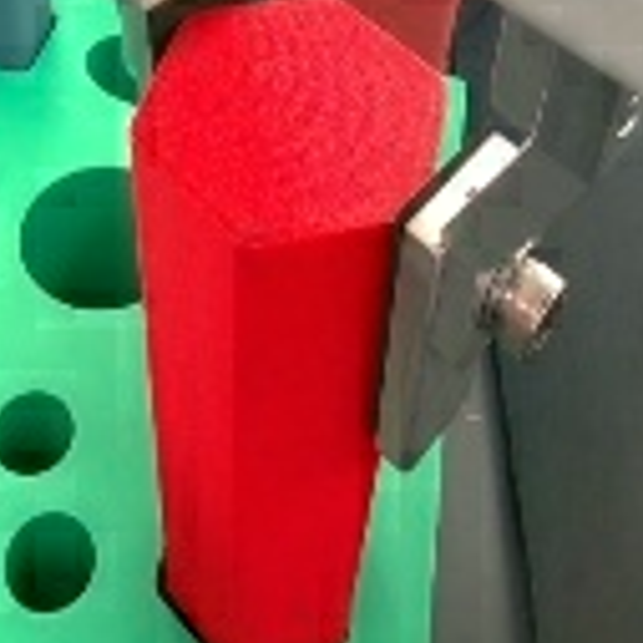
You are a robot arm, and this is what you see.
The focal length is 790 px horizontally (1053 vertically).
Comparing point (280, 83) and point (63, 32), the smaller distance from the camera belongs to point (280, 83).
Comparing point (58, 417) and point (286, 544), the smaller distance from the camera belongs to point (286, 544).
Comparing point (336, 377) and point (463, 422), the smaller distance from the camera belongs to point (336, 377).
